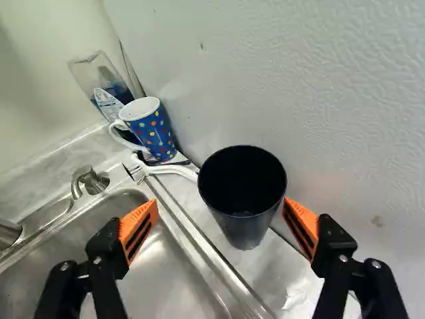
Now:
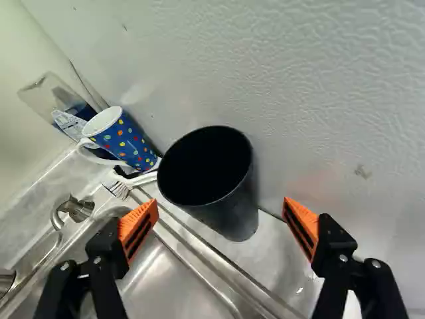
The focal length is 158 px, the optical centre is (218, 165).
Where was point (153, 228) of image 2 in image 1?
[162, 218]
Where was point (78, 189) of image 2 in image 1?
[96, 163]
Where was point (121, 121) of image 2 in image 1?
[156, 113]
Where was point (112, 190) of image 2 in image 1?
[132, 173]
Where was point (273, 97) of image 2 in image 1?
[321, 144]
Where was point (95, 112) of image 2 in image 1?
[132, 96]
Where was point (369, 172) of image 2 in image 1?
[383, 224]
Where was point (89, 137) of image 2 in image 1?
[125, 121]
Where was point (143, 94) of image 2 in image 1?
[189, 98]
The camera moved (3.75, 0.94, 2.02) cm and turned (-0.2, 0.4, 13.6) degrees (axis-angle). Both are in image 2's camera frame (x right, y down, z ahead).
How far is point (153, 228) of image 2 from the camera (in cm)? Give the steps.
In image 1: (162, 218)
Lens distortion: small
Without the rotation = (162, 218) rotated by (0.2, -0.4, -13.6) degrees = (175, 229)
Parallax in x = 175 - 153 = 22 px
Pixels from centre = 175 - 218 = -43 px
Depth = (focal length · move right - pixels from centre · move ahead) / parallax = (158 · 3.75 - (-43) · 2.02) / 22 = (592.5 - (-86.86)) / 22 = 679.36 / 22 = 30.9 cm
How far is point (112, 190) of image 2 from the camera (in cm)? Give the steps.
In image 1: (132, 173)
Lens distortion: small
Without the rotation = (132, 173) rotated by (0.2, -0.4, -13.6) degrees = (135, 193)
Parallax in x = 135 - 112 = 23 px
Pixels from centre = 135 - 218 = -83 px
Depth = (focal length · move right - pixels from centre · move ahead) / parallax = (158 · 3.75 - (-83) · 2.02) / 23 = (592.5 - (-167.66)) / 23 = 760.16 / 23 = 33.1 cm
